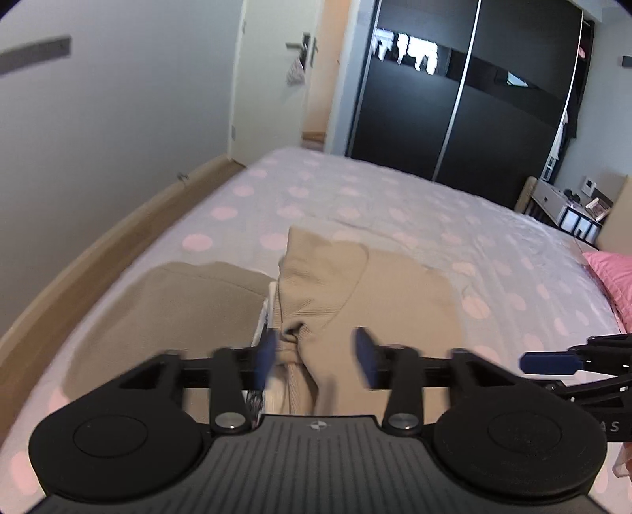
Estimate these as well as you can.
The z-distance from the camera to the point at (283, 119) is 73.1 in.
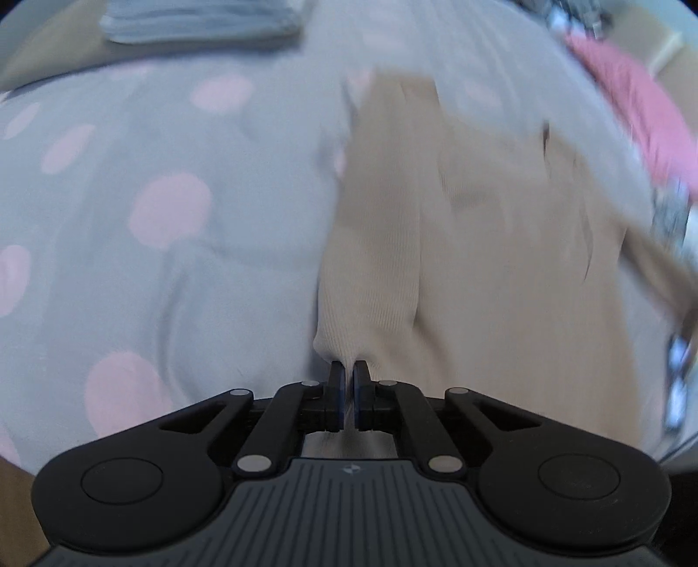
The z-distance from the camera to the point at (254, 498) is 1.9 in.
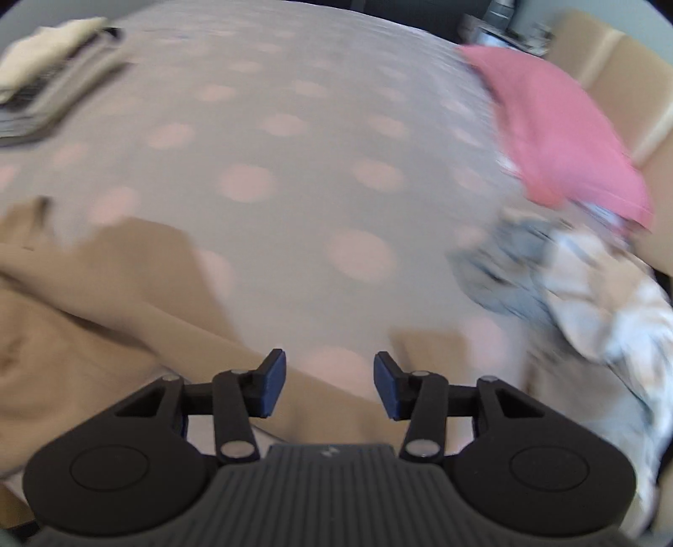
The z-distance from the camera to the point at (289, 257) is 13.9 in.
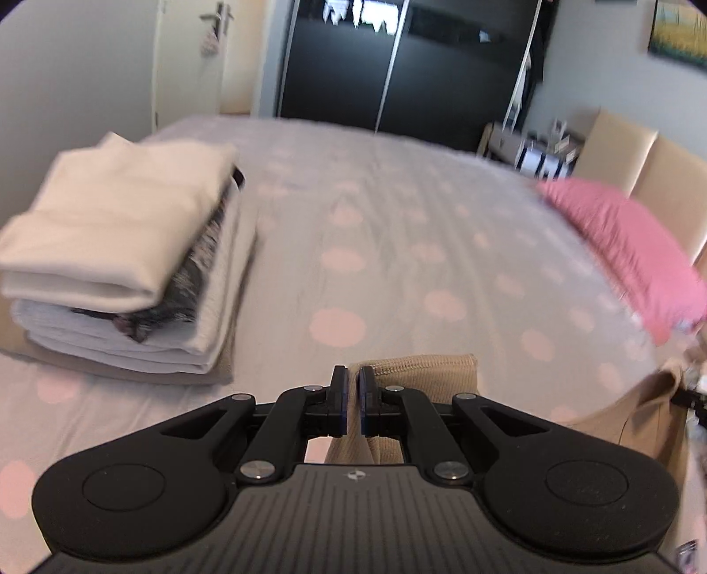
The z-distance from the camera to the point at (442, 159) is 46.0 in.
